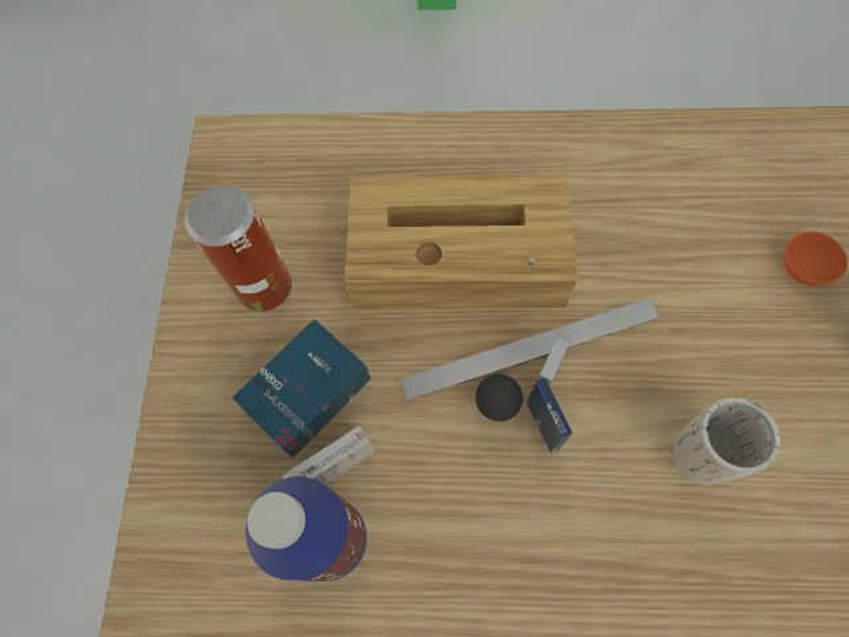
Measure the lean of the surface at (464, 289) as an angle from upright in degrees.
0°
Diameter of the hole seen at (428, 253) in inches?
1 inch
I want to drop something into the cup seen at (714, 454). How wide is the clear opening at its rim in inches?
2 inches
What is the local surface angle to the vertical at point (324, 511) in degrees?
29°
